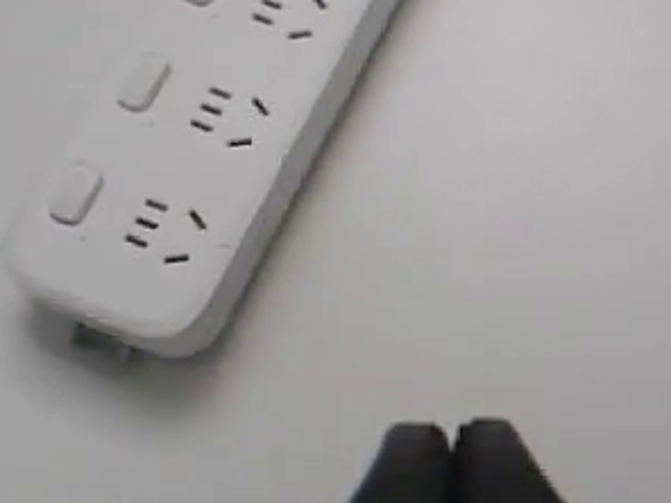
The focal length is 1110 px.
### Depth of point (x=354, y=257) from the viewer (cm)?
36.6

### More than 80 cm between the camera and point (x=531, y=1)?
No.

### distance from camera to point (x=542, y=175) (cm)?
36.6

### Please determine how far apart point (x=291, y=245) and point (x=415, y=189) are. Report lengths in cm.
4.5

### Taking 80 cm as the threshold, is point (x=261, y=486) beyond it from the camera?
No.

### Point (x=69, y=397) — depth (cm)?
36.5

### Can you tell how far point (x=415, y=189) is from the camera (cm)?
37.1

